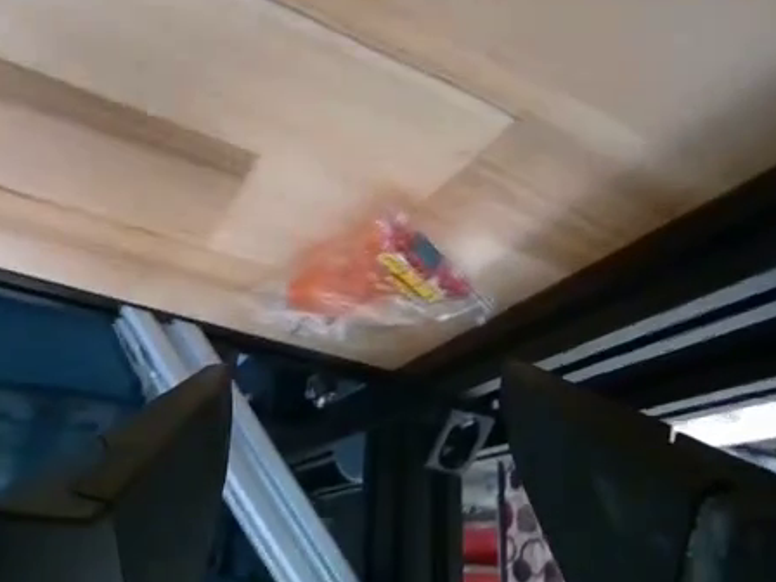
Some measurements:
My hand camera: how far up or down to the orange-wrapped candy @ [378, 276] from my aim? 1 cm up
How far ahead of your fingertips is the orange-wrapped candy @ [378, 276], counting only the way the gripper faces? 4 cm
